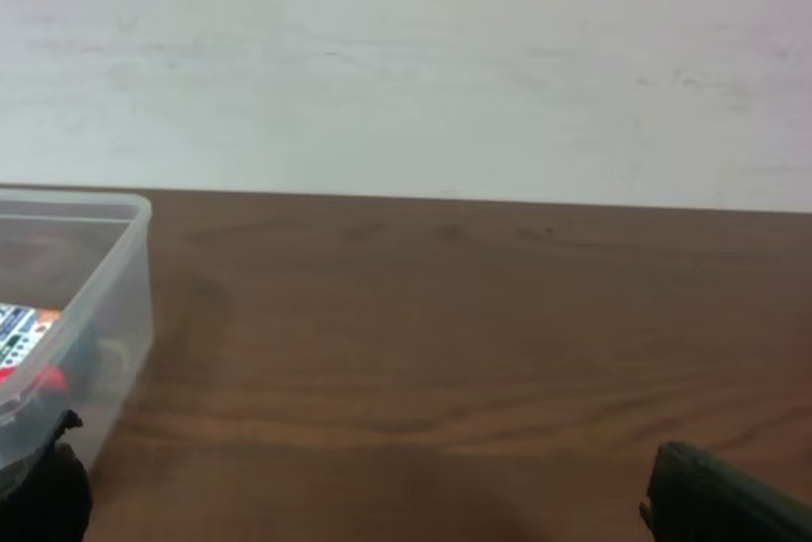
the container near (35, 249) horizontal side vs hand - Left
approach-axis distance from the fingertips to the container near (35, 249) - 0.271 m
